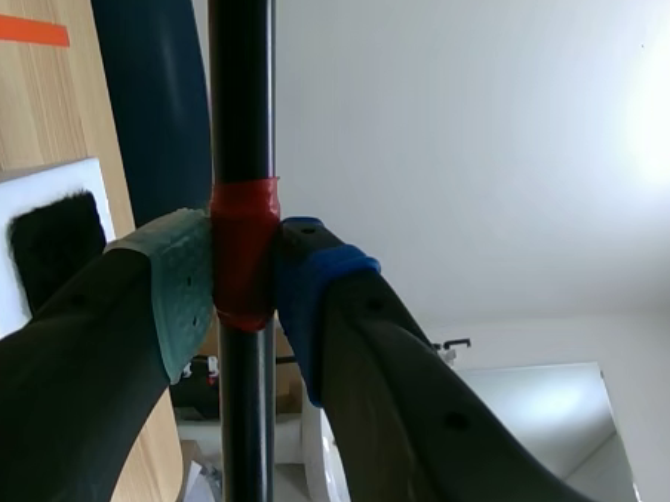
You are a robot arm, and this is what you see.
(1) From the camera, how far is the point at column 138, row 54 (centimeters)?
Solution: 63 cm
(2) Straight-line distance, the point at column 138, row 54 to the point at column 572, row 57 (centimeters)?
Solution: 120 cm
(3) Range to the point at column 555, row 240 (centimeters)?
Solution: 201 cm
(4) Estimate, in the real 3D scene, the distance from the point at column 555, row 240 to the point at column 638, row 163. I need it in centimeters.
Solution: 38 cm
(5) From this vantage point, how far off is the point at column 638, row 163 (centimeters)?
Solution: 175 cm
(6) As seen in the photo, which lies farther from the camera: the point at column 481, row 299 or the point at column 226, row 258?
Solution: the point at column 481, row 299
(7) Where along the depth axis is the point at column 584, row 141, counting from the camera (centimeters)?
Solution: 168 cm
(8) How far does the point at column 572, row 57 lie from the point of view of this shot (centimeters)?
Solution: 146 cm
